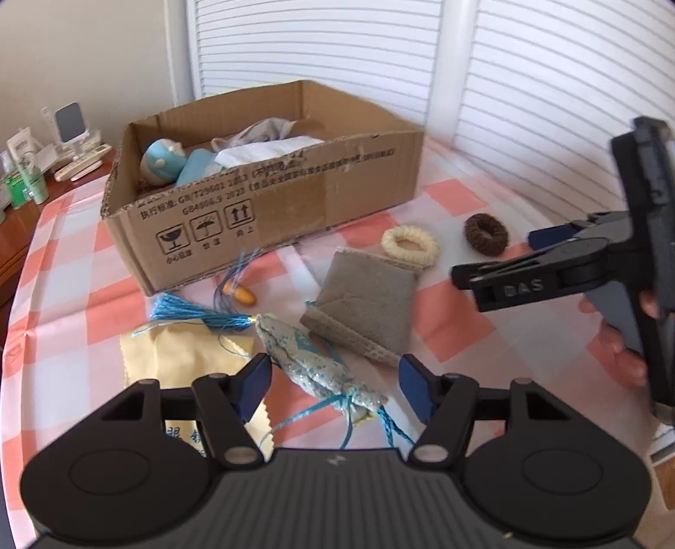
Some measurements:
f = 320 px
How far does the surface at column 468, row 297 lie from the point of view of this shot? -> 9 inches
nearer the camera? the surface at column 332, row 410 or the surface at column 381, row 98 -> the surface at column 332, row 410
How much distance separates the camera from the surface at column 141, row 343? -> 7 inches
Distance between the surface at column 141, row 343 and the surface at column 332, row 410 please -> 5 inches
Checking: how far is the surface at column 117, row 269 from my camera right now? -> 9 inches
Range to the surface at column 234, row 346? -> 7 inches
